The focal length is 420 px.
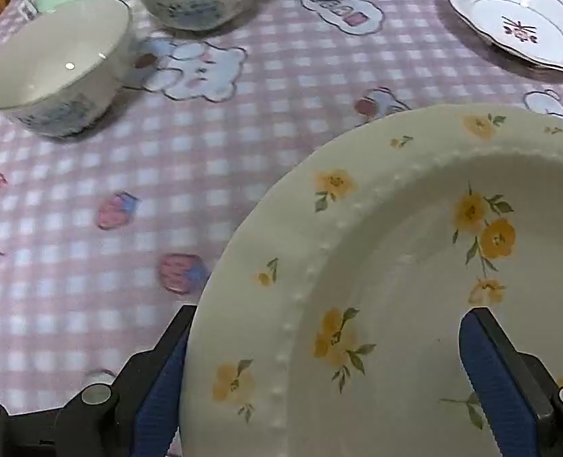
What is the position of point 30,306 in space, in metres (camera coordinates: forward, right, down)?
(0.233, -0.165, 0.052)

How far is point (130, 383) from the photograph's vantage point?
0.08 metres

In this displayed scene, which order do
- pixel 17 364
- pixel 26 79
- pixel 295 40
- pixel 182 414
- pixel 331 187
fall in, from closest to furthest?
pixel 182 414 → pixel 331 187 → pixel 17 364 → pixel 26 79 → pixel 295 40

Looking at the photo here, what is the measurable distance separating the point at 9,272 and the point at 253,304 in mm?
233

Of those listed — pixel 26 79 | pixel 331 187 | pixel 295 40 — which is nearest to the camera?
pixel 331 187

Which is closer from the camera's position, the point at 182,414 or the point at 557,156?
the point at 182,414

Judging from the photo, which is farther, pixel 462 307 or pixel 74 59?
pixel 74 59

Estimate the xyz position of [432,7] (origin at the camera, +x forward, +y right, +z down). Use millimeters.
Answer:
(356, 147, -224)

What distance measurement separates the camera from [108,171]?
0.28 metres

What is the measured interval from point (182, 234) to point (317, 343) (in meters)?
0.16

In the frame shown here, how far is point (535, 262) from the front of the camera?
0.424ft

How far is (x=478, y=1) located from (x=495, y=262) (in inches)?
14.03

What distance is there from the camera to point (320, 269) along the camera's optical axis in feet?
0.35

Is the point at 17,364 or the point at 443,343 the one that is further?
the point at 17,364

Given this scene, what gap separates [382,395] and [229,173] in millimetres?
190

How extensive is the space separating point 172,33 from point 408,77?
0.22 metres

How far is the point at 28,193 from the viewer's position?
274 millimetres

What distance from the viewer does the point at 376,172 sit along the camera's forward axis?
120 mm

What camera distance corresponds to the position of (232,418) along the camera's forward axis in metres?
0.09

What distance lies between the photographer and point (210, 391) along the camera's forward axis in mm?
93

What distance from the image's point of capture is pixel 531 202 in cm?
12.8

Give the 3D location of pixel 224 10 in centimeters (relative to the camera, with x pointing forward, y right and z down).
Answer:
(30.1, -5.1, -17.4)

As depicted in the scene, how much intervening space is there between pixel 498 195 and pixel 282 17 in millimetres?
298
